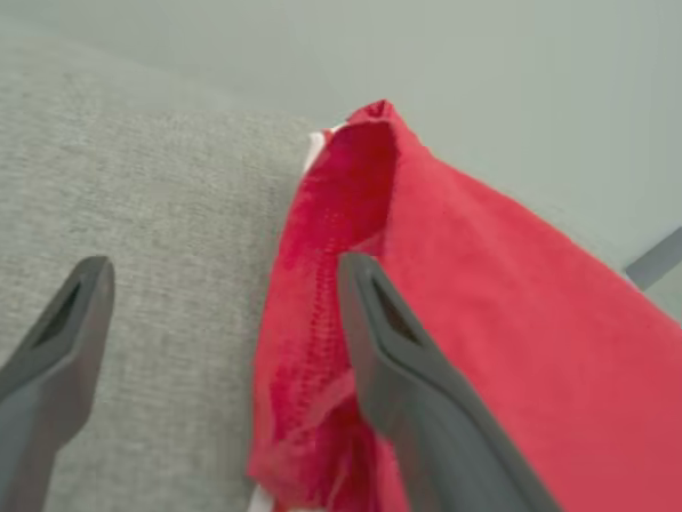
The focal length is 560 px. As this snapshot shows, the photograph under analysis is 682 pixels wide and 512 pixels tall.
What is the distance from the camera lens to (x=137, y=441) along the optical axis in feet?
0.368

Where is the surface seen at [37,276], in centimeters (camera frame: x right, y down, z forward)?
(-7.1, 0.5, 12.2)

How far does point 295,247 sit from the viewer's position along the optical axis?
0.502 ft

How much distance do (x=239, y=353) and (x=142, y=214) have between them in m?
0.049

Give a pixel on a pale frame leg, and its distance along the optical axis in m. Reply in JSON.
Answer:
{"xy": [672, 254], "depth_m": 0.768}

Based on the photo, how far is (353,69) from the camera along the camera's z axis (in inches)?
21.47

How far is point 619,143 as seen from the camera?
2.146ft

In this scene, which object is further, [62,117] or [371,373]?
[62,117]

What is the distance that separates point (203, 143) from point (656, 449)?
151mm

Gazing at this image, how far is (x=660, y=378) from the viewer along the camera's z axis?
17.3cm

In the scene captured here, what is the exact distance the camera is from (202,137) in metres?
0.194

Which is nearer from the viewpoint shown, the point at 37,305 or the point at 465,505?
the point at 465,505

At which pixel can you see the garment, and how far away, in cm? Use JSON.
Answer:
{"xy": [504, 332], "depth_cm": 13.8}

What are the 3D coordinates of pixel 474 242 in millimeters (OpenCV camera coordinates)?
(30, -3, 143)

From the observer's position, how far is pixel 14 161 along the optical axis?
0.141 metres

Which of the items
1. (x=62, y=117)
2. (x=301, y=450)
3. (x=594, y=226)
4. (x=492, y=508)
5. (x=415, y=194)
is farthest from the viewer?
(x=594, y=226)

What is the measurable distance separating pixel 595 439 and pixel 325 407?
6.5 centimetres

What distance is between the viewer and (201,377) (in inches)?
5.11

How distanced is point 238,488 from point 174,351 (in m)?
0.033
